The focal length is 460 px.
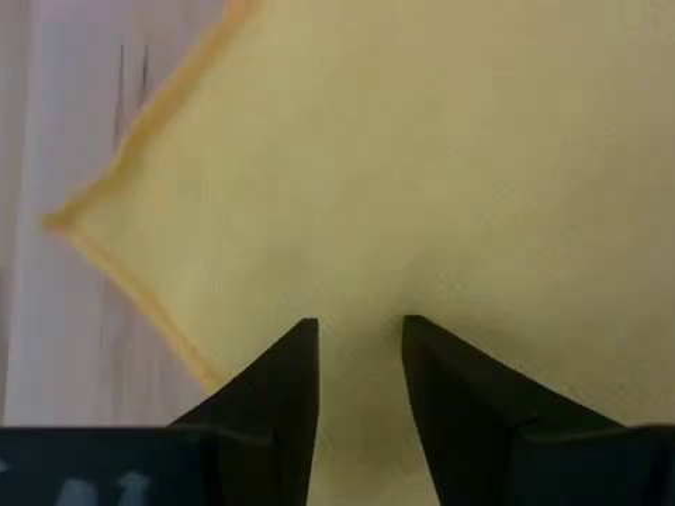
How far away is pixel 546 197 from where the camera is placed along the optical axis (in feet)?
0.346

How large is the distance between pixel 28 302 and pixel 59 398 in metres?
0.036

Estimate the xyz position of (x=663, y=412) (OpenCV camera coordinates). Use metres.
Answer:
(0.068, 0.033, 0.097)

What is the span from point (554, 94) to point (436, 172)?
0.101 feet

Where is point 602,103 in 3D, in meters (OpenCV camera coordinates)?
(0.058, -0.033, 0.102)

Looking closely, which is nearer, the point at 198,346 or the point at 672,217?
the point at 672,217

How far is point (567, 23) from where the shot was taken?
4.16 inches

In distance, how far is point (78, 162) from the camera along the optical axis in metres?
0.150

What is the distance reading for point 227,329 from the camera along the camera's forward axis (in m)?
0.129

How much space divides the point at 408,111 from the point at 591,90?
0.132 ft

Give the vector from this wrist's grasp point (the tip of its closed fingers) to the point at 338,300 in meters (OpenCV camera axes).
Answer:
(-0.005, -0.008, 0.009)

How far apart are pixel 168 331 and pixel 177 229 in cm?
3.1

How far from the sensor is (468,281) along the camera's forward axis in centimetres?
10.9

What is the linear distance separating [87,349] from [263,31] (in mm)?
114

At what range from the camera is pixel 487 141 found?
10.9cm

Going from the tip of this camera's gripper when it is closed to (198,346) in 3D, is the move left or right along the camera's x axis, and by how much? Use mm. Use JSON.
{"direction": "left", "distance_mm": 46}

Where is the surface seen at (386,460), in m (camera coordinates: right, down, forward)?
(0.012, 0.052, 0.113)

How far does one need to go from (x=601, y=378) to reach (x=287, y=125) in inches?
3.84

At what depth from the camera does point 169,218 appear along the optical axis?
136 mm

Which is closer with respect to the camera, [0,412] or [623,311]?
[623,311]

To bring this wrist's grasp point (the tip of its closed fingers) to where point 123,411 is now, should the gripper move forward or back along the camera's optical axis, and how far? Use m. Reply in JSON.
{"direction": "forward", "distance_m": 0.030}

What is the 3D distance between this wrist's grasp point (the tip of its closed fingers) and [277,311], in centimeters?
2.6

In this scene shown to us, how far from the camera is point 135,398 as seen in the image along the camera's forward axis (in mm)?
138

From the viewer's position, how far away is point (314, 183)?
0.122 meters
